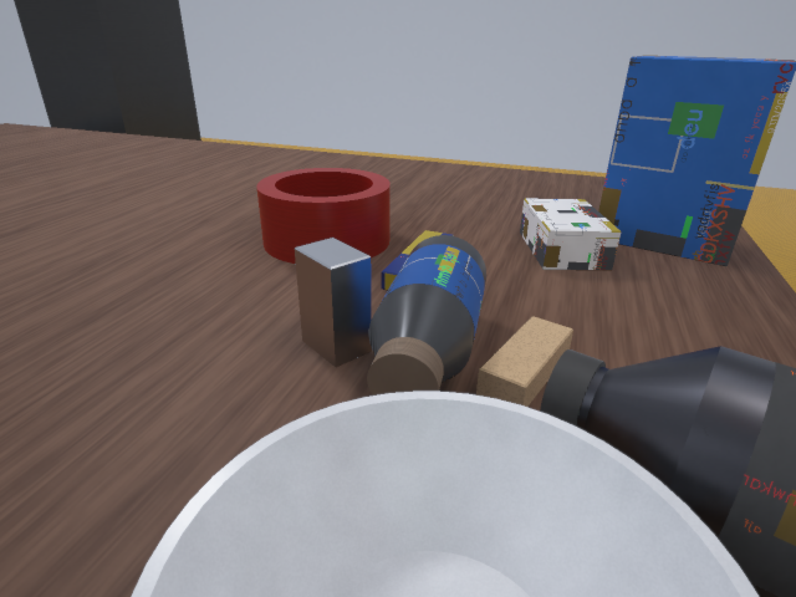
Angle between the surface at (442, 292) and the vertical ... 70 degrees
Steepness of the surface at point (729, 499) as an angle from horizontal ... 72 degrees
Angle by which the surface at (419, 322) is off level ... 28 degrees
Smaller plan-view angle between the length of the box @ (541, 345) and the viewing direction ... 36 degrees
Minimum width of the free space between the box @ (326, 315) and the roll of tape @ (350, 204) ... 9.0 centimetres
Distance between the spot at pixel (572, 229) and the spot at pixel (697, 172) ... 10.4 centimetres
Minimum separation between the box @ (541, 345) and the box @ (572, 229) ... 10.2 centimetres
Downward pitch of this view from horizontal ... 28 degrees
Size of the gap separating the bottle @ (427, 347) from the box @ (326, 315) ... 0.5 centimetres
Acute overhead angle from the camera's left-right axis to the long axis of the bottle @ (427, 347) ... 76 degrees
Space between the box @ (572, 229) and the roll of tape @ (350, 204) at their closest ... 11.3 centimetres
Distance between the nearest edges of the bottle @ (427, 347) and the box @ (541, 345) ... 0.6 centimetres
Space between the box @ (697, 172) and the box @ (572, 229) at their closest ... 0.8 centimetres
